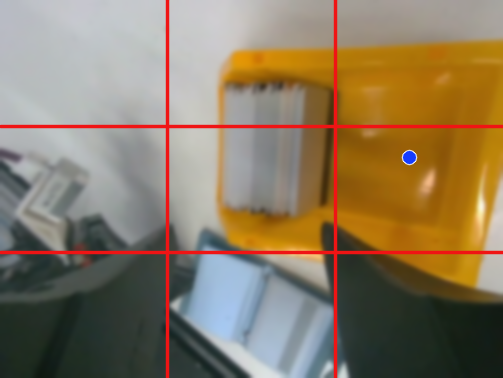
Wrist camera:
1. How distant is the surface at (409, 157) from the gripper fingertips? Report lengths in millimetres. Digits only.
139
